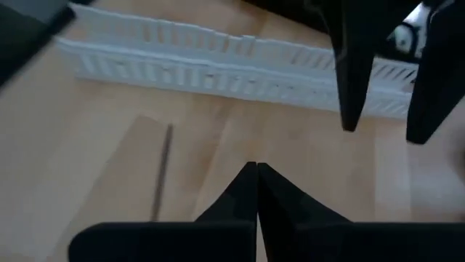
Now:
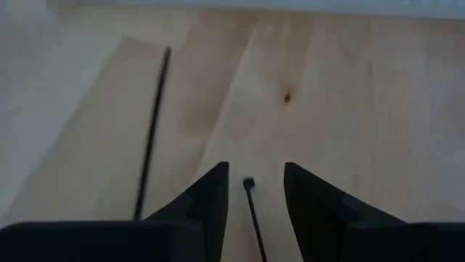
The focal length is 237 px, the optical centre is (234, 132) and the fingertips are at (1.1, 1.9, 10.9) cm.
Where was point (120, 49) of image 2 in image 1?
[135, 123]
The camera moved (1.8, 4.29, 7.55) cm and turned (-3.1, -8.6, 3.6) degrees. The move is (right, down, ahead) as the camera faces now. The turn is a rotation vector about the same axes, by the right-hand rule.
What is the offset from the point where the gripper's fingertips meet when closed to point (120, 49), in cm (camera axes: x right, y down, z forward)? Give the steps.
Same point in image 1: (135, 123)
Lens distortion: small
With the camera's turn undone = (135, 123) rotated by (3.1, 8.6, -3.6) degrees = (174, 116)
Disparity in y = 116 - 49 = 67 px
Pixels from centre = 116 - 132 = -16 px
Depth = (focal length · move down - pixels from centre · move ahead) / disparity = (237 · 4.29 - (-16) · 7.55) / 67 = (1016.73 - (-120.8)) / 67 = 1137.53 / 67 = 17.0 cm
Right of the camera = (x - centre x) · depth / focal length = (120 - 234) · 17.0 / 237 = -8.2 cm
Down from the camera = (y - centre y) · depth / focal length = (49 - 132) · 17.0 / 237 = -6.0 cm
From the fingertips = (right, down, depth) - fingertips = (-8.2, -6.0, 17.0) - (1.1, 1.9, 10.9) = (-9.3, -7.9, 6.1) cm
Would the fingertips close on that exact spot? no
